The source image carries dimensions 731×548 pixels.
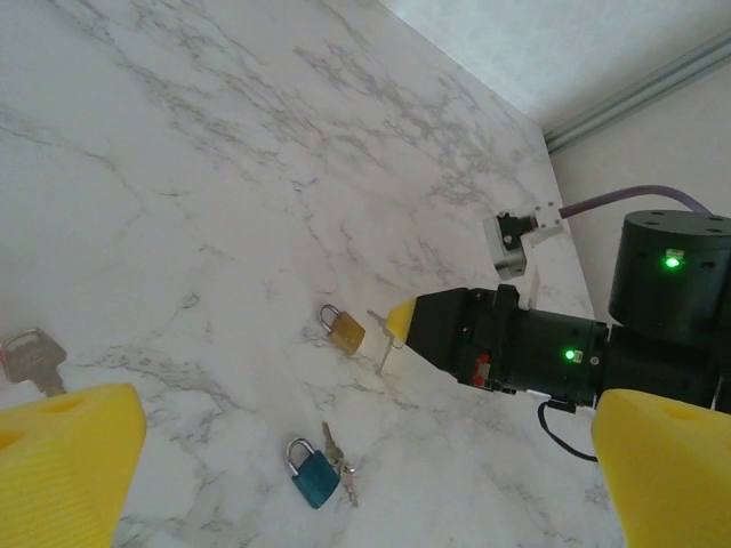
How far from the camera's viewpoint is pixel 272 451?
273 millimetres

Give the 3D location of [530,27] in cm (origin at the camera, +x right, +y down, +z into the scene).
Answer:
(23.3, -34.2, 62.1)

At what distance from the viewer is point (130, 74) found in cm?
29.4

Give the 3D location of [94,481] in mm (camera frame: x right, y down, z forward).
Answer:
(-49, 38, 81)

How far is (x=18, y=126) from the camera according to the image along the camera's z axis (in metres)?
0.238

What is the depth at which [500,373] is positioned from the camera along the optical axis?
27.9cm

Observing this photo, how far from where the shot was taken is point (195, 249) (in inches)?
11.18

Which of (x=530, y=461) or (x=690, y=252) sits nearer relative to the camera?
(x=690, y=252)

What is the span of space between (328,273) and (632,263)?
20.8 cm

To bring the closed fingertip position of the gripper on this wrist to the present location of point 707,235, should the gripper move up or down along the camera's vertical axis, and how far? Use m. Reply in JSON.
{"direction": "up", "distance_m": 0.047}

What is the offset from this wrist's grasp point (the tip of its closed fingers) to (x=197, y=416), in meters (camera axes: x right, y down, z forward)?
(-0.095, 0.051, 0.156)

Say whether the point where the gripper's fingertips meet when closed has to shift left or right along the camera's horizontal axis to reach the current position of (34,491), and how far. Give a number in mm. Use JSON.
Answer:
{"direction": "left", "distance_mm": 51}

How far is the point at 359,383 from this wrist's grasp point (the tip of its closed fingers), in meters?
0.249

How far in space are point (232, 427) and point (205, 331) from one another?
0.059 m

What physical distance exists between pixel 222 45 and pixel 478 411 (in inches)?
15.40

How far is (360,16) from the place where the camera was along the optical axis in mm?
521

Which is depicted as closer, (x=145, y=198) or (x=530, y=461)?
(x=145, y=198)

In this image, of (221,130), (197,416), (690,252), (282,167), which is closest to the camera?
(690,252)

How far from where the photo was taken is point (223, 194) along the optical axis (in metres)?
0.312

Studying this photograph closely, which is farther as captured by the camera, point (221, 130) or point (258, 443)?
point (221, 130)

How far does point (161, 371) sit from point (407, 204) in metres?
0.290

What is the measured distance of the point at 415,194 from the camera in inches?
18.63

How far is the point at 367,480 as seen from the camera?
0.313 metres

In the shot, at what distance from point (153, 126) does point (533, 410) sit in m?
0.454

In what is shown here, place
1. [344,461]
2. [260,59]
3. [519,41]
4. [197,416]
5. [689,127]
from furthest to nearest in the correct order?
1. [689,127]
2. [519,41]
3. [260,59]
4. [344,461]
5. [197,416]

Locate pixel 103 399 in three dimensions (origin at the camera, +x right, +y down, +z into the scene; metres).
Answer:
(-0.049, 0.024, 0.084)

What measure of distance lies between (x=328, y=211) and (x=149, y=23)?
0.187m
